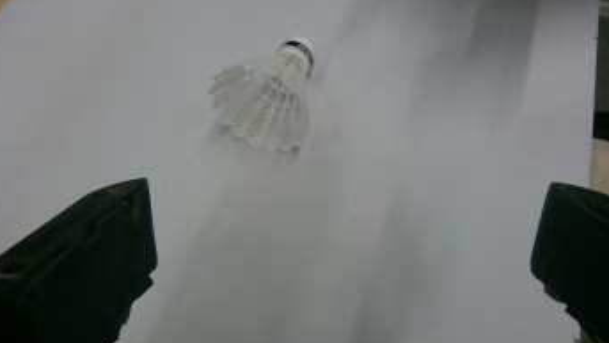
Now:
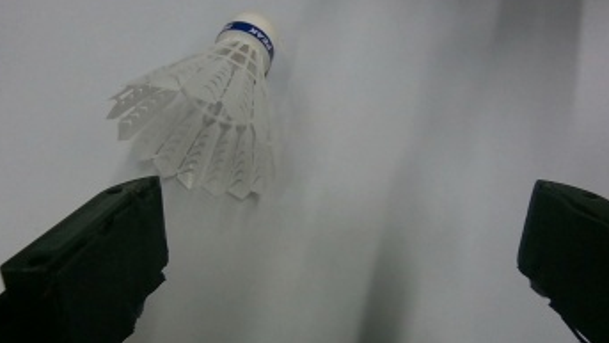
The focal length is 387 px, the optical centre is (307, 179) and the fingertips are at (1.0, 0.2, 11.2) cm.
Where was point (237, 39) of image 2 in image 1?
[289, 52]
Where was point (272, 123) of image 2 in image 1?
[310, 107]
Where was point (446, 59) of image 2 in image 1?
[433, 67]
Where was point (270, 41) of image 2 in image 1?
[311, 53]
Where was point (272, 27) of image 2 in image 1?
[313, 44]
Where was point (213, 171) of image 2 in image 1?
[269, 136]
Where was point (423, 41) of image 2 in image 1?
[418, 54]
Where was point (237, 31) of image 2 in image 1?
[290, 46]
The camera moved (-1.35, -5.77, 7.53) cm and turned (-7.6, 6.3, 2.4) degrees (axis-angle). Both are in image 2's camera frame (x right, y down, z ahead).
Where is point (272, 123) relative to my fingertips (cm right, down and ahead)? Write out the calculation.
In image 1: (310, 107)
Lens distortion: small
Without the rotation = (310, 107) rotated by (7.6, -6.3, -2.4) degrees = (262, 52)
Disparity in y = 52 - 123 = -71 px
Pixels from centre = 52 - 179 = -127 px
Depth = (focal length * move down - pixels from centre * move ahead) / disparity = (387 * (-5.77) - (-127) * 7.53) / (-71) = (-2232.99 - (-956.31)) / (-71) = -1276.68 / (-71) = 18.0 cm
Right of the camera = (x - centre x) * depth / focal length = (272 - 307) * 18.0 / 387 = -1.6 cm
Down from the camera = (y - centre y) * depth / focal length = (123 - 179) * 18.0 / 387 = -2.6 cm
From the fingertips = (right, down, depth) - fingertips = (-1.6, -2.6, 18.0) - (1.0, 0.2, 11.2) = (-2.6, -2.8, 6.8) cm
Between the fingers? no
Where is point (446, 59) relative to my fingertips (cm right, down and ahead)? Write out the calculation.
In image 1: (433, 67)
Lens distortion: small
Without the rotation = (433, 67) rotated by (7.6, -6.3, -2.4) degrees = (386, 9)
Disparity in x = 386 - 446 = -60 px
Pixels from centre = 386 - 307 = 79 px
Depth = (focal length * move right - pixels from centre * move ahead) / disparity = (387 * (-1.35) - 79 * 7.53) / (-60) = (-522.45 - 594.87) / (-60) = -1117.32 / (-60) = 18.6 cm
Right of the camera = (x - centre x) * depth / focal length = (446 - 307) * 18.6 / 387 = 6.7 cm
Down from the camera = (y - centre y) * depth / focal length = (59 - 179) * 18.6 / 387 = -5.8 cm
From the fingertips = (right, down, depth) - fingertips = (6.7, -5.8, 18.6) - (1.0, 0.2, 11.2) = (5.7, -6.0, 7.4) cm
Between the fingers? no
